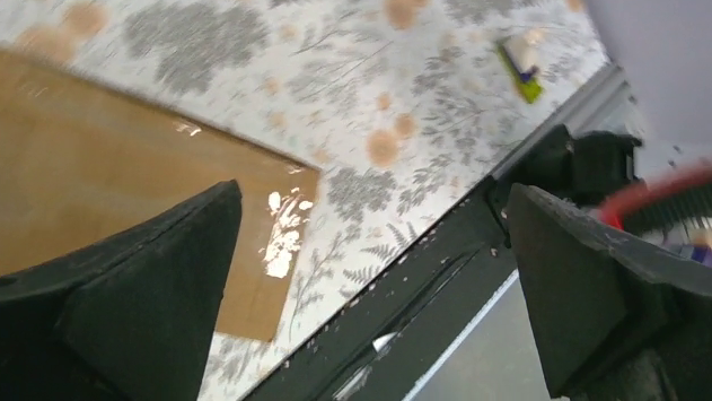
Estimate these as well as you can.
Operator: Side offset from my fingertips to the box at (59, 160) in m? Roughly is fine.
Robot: left: 0.16
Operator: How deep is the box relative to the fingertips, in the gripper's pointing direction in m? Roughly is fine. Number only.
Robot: 0.07
